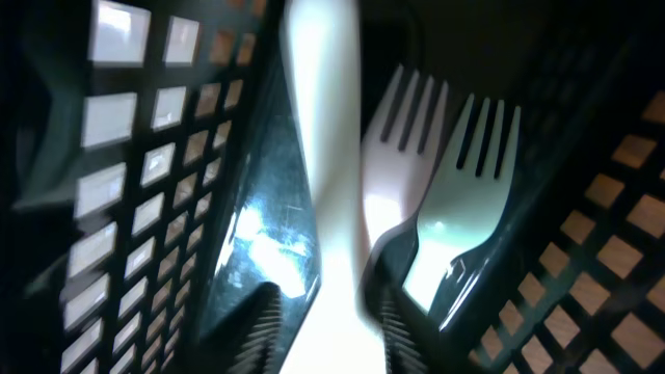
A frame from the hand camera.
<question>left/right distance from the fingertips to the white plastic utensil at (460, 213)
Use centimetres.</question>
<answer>right: 4.2 cm</answer>
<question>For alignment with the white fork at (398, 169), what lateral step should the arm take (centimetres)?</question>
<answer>right: 2.1 cm</answer>
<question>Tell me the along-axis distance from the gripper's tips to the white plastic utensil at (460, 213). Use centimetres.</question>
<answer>2.4 cm</answer>
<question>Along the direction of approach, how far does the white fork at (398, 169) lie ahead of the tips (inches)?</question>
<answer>1.0 in</answer>
